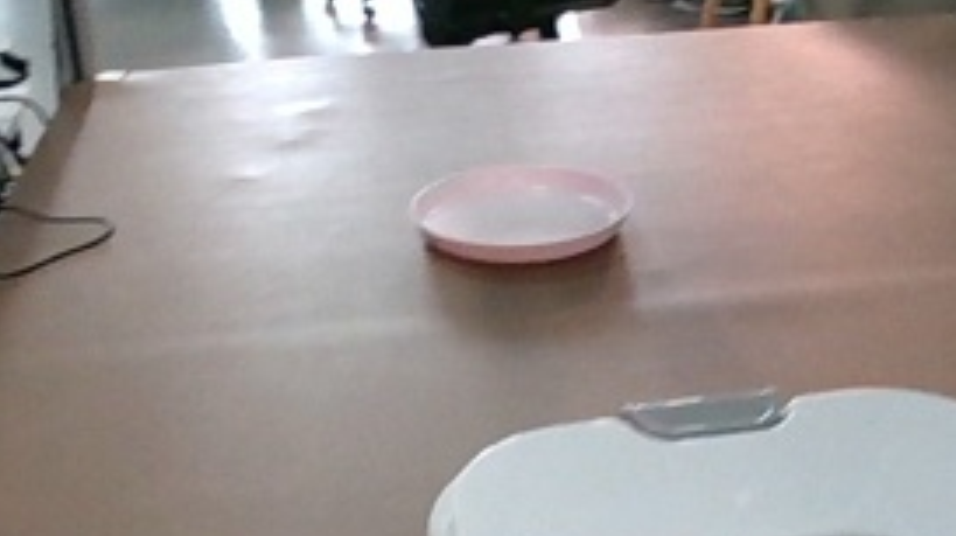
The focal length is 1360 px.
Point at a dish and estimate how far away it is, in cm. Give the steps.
Position in the image: (495, 215)
Edges: (414, 215), (625, 215)
Size in pixels = 625 − 414 = 211 px
Physical size ≈ 17.9 cm
Distance from the camera = focal length × physical size / size in pixels = 1360 × 17.9 / 211 = 115.4 cm
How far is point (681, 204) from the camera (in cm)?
119.0
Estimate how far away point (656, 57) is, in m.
1.637
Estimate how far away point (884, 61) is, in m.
1.558
